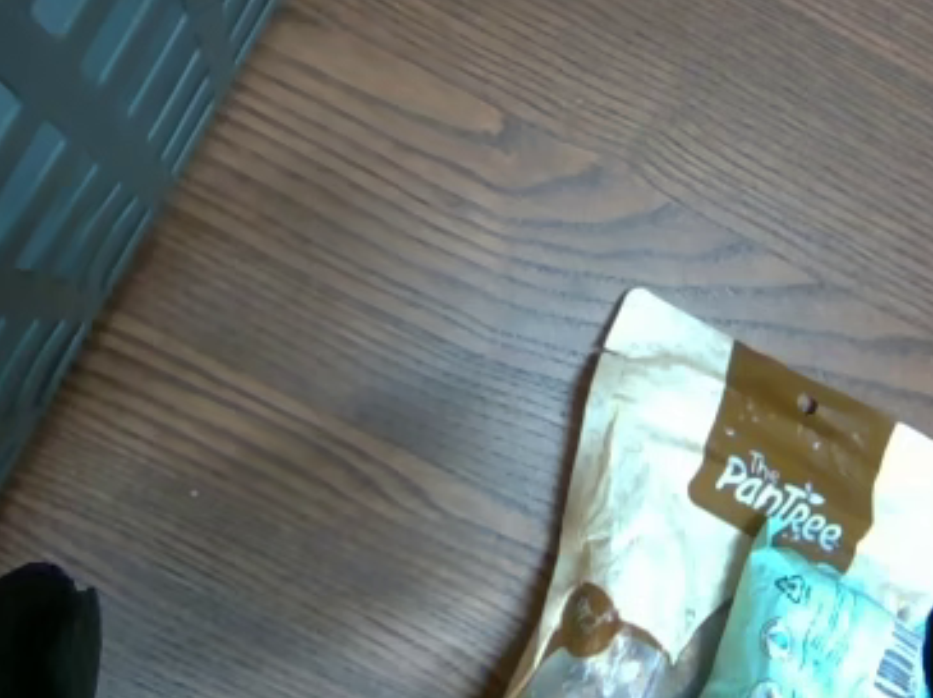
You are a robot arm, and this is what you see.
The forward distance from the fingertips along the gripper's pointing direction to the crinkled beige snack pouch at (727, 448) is 6.4 inches.
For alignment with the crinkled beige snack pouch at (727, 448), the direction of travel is right.
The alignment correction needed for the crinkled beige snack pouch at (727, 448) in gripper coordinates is 3.2 inches right and 3.5 inches down.
